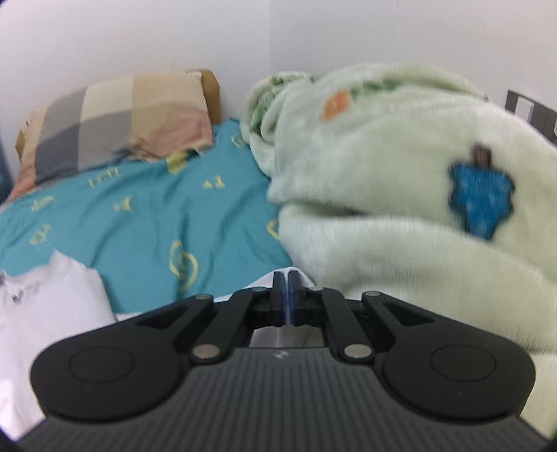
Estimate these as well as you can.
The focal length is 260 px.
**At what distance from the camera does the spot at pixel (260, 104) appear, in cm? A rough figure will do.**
about 53 centimeters

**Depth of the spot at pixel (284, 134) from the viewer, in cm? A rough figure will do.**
about 32 centimeters

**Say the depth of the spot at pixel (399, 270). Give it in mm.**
about 113 millimeters

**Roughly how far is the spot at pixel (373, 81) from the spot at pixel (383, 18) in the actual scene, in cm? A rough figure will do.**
about 59 centimeters

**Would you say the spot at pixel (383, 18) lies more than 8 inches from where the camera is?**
yes

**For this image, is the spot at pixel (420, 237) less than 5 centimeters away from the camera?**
no

